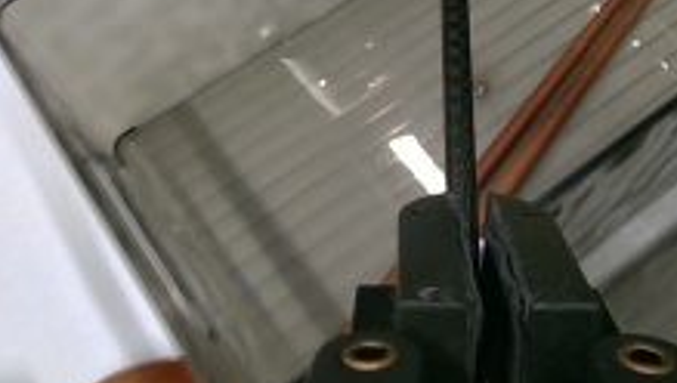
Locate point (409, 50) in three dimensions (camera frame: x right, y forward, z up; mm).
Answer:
(30, 274, 57)

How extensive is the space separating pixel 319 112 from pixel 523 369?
0.669 feet

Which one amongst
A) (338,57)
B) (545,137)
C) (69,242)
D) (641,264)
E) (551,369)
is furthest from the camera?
(338,57)

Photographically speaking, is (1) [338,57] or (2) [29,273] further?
(1) [338,57]

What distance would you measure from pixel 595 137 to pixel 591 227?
0.054 meters

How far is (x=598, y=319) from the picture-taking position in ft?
0.227

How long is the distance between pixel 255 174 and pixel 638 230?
0.140 m

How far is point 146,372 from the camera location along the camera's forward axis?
0.209 m

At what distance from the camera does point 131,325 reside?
0.780 feet

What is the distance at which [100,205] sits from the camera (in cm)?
17.1

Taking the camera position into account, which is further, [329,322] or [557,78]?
[557,78]

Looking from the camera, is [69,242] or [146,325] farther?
[69,242]

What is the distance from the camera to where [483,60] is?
265 mm

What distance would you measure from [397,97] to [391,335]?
20.0cm

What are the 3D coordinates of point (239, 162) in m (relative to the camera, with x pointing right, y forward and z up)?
(-0.037, 0.262, 0.011)

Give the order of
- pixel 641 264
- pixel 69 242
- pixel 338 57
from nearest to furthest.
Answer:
1. pixel 641 264
2. pixel 69 242
3. pixel 338 57

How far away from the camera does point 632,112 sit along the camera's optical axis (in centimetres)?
24.3

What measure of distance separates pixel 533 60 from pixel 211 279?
14.9 centimetres

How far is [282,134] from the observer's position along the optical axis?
0.265 m

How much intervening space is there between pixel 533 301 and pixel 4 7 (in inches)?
7.74

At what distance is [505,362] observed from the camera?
7.6 cm

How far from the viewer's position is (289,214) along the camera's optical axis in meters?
0.247

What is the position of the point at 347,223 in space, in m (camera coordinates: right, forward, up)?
(0.004, 0.241, -0.012)
